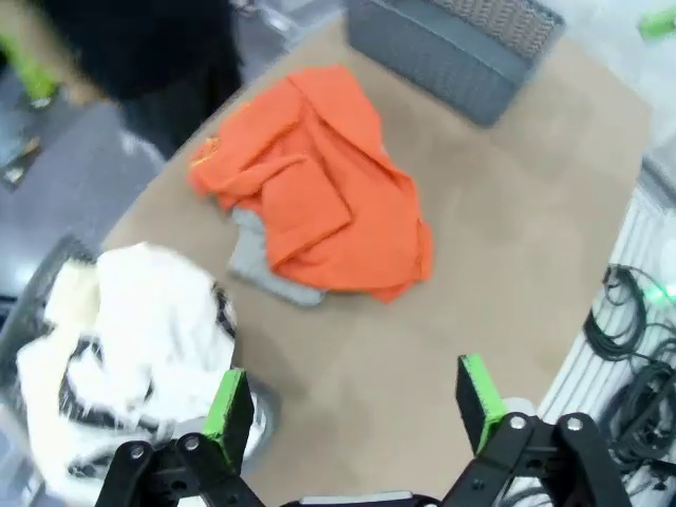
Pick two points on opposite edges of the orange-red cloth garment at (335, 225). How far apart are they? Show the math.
True span ≈ 29.3 cm
Edges: (252, 101), (385, 300)
Span in pixels = √((385 − 252)² + (300 − 101)²) = 239 px
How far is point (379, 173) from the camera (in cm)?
41.7
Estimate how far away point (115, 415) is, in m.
0.260
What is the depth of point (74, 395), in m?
0.260
